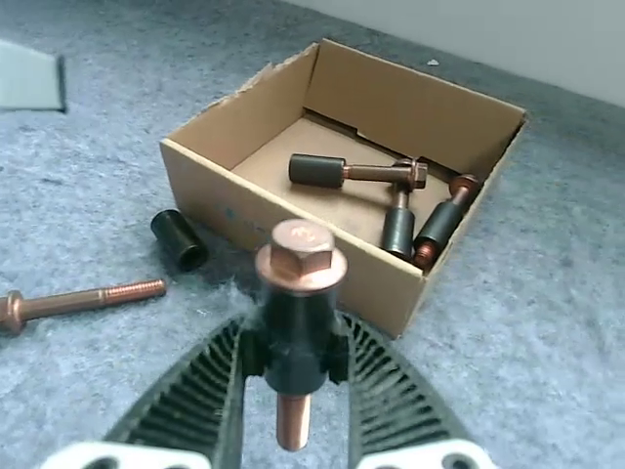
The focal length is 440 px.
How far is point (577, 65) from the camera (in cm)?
37.9
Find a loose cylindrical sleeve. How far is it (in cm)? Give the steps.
Pixel: (180, 240)
Endpoints: (158, 213), (198, 267)
Apparent size = sqrt((198 - 158)^2 + (267 - 213)^2) = 67 px
Real size ≈ 3.8 cm
Depth = focal length * real size / apparent size = 440 * 3.8 / 67 = 25.0 cm
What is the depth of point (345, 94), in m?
0.310
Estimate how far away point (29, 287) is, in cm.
22.5
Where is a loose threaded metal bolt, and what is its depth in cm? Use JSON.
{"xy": [84, 299], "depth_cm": 21.3}
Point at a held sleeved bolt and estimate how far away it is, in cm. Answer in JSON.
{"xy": [301, 257], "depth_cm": 9.6}
